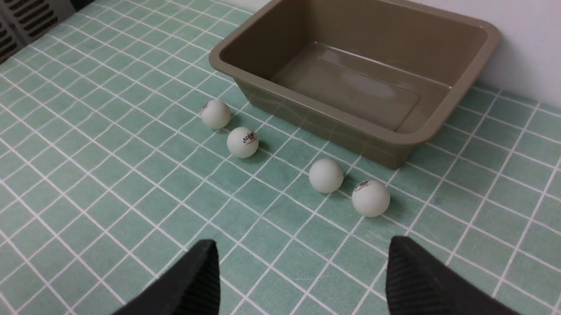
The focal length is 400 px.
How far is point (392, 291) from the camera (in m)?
0.111
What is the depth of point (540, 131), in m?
0.411
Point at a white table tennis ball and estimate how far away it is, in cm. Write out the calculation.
Location: (326, 175)
Opposite edges: (311, 167), (340, 184)
Size in pixels = √((340 − 311)² + (184 − 167)²) = 34 px
True size ≈ 3.4 cm
Depth = focal length × true size / size in pixels = 400 × 3.4 / 34 = 40.0 cm
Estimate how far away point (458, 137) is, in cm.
41.9
